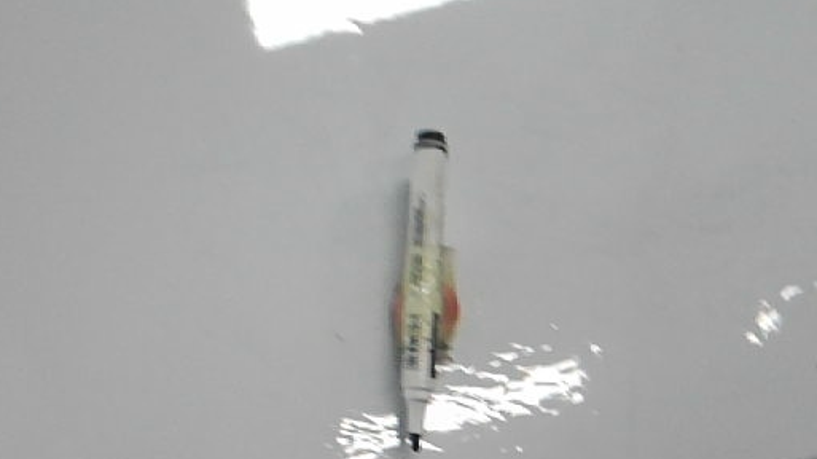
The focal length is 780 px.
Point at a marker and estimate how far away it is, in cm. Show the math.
Location: (427, 300)
Opposite edges: (426, 131), (426, 410)
Span in pixels = 410 - 131 = 279 px
Real span ≈ 12.4 cm
Depth = focal length · real span / span in pixels = 780 · 12.4 / 279 = 34.7 cm
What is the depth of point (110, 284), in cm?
34.5
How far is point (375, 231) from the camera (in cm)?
35.9
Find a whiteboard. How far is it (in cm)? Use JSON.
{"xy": [126, 196], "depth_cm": 35.1}
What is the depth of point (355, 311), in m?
0.352
